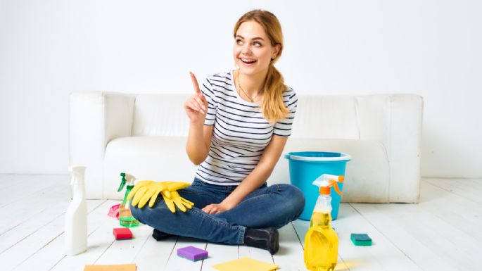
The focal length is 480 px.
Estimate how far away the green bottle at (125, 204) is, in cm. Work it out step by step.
Edge pixels: (124, 172), (129, 227)
True size: about 22.6 cm
Size in pixels = sqrt((129 - 124)^2 + (227 - 172)^2) = 55 px
Distance from the camera = focal length * true size / size in pixels = 480 * 22.6 / 55 = 197.2 cm
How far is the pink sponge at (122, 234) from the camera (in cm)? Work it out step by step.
Edge pixels: (113, 234), (132, 233)
True size: about 7.1 cm
Size in pixels = sqrt((132 - 113)^2 + (234 - 233)^2) = 19 px
Distance from the camera = focal length * true size / size in pixels = 480 * 7.1 / 19 = 179.4 cm
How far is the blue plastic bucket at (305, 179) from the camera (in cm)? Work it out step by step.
Edge pixels: (308, 151), (308, 221)
True size: about 30.2 cm
Size in pixels = 221 - 151 = 70 px
Distance from the camera = focal length * true size / size in pixels = 480 * 30.2 / 70 = 207.1 cm
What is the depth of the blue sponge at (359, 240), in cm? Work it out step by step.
Edge pixels: (350, 239), (372, 240)
True size: about 7.7 cm
Size in pixels = sqrt((372 - 350)^2 + (240 - 239)^2) = 22 px
Distance from the camera = focal length * true size / size in pixels = 480 * 7.7 / 22 = 168.0 cm
